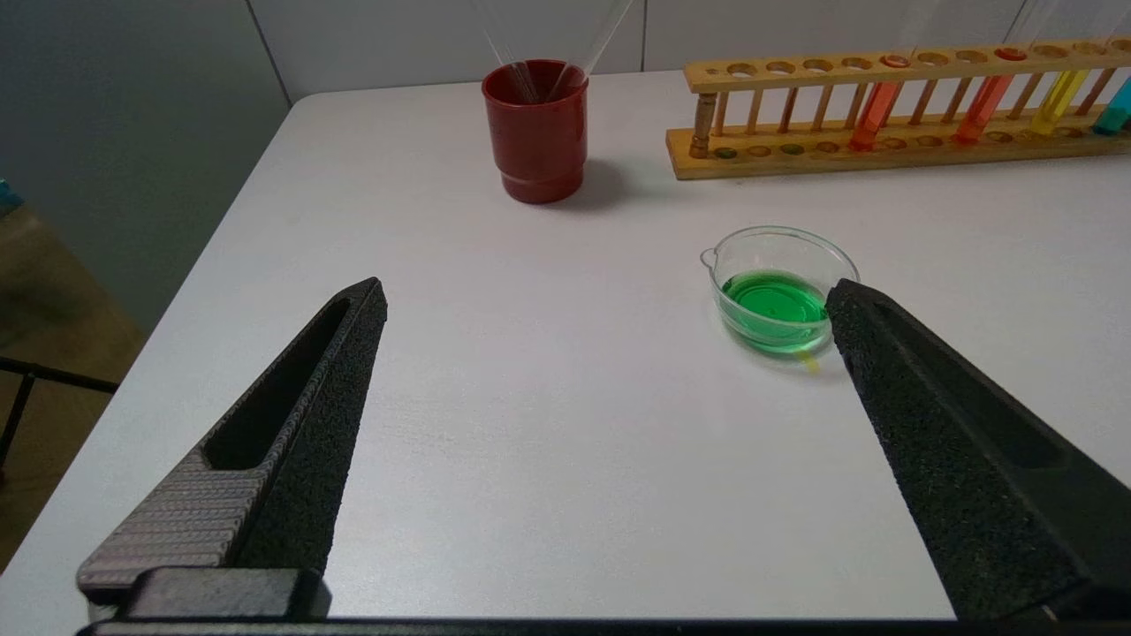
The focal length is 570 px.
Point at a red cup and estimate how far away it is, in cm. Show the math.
Position in the image: (535, 129)
Opposite edges: (491, 133), (586, 135)
Span in pixels = sqrt((586 - 491)^2 + (135 - 133)^2) = 95 px
True span: about 7.3 cm
Depth = focal length * true span / span in pixels = 570 * 7.3 / 95 = 43.8 cm
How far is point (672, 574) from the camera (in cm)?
27.0
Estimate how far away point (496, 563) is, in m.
0.278
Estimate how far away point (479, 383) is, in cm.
35.0
